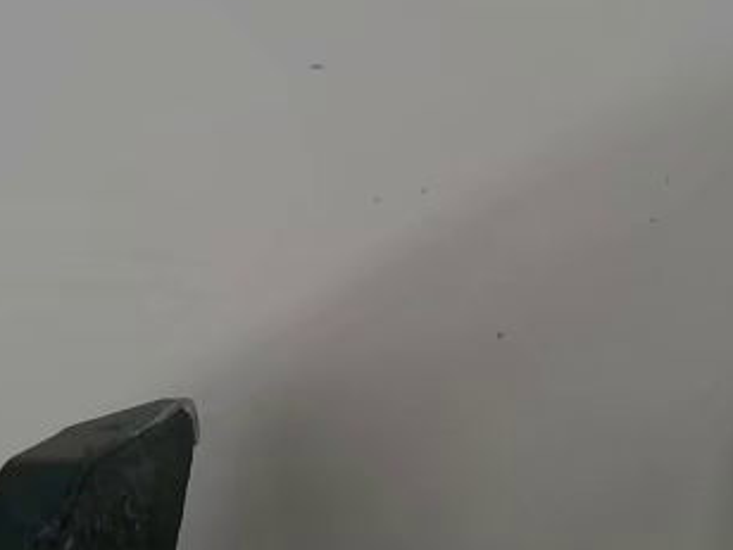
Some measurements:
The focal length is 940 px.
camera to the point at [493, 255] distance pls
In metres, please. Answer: 0.127 m.
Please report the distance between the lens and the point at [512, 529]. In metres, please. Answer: 0.110 m.
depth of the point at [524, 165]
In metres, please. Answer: 0.132 m.
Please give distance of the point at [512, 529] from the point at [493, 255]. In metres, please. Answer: 0.037 m.
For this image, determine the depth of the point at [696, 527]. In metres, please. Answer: 0.107 m.
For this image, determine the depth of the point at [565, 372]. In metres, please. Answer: 0.117 m.
